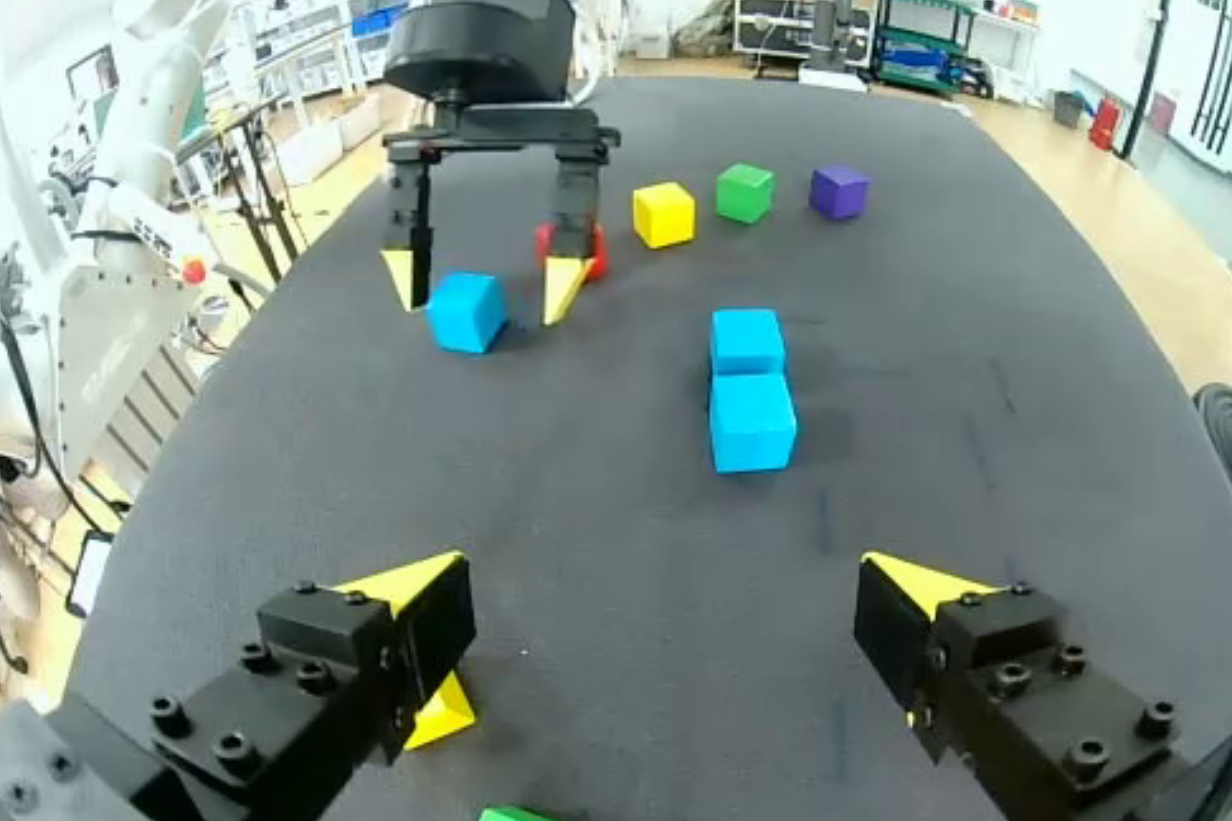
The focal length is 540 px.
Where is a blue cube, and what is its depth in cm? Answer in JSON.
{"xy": [754, 416], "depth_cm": 20.8}
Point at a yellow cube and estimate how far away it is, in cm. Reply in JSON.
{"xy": [662, 209], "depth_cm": 32.4}
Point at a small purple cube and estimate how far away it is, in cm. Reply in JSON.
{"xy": [837, 196], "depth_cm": 35.8}
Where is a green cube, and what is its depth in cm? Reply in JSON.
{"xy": [744, 183], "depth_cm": 34.8}
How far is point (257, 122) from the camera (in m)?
1.045
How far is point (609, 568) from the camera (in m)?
0.193
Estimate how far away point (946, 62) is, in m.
3.233
